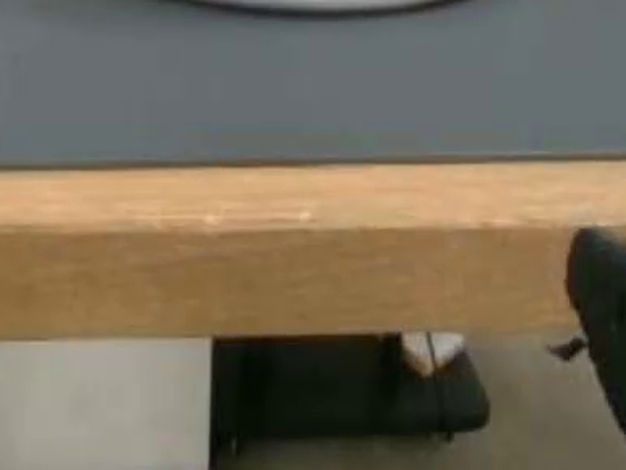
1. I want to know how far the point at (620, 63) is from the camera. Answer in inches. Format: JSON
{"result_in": 9.6}
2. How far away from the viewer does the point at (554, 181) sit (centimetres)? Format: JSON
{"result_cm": 19.5}
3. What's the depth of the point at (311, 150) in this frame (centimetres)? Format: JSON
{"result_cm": 19.0}
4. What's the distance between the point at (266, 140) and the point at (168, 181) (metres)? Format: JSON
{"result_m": 0.027}
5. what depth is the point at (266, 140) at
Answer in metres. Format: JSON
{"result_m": 0.190}
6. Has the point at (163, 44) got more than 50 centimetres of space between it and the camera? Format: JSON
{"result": false}
